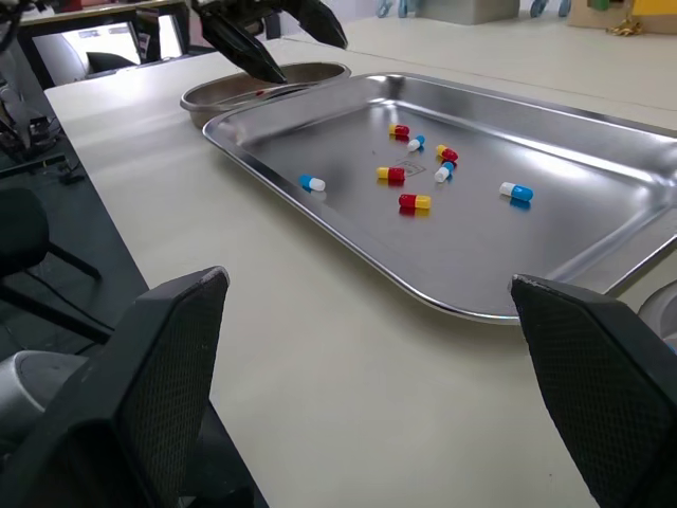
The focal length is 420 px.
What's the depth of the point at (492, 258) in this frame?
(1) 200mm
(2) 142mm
(1) 200mm
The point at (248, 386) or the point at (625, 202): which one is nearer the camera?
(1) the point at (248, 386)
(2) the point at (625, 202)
(1) the point at (248, 386)
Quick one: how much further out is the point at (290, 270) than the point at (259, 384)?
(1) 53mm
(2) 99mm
(1) 53mm
